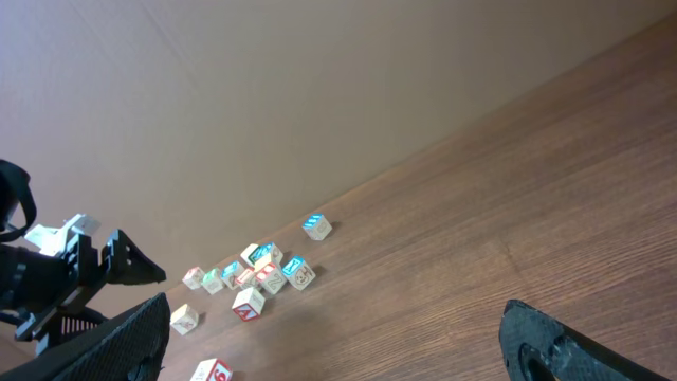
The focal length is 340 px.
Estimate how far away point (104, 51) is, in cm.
54.7
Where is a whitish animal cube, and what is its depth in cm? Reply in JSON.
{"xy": [194, 276], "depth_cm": 66.5}
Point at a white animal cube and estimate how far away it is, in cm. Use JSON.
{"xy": [297, 270], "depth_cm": 45.9}
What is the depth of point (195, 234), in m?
0.703
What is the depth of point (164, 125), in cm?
60.1
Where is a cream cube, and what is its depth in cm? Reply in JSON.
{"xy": [184, 319], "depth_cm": 54.1}
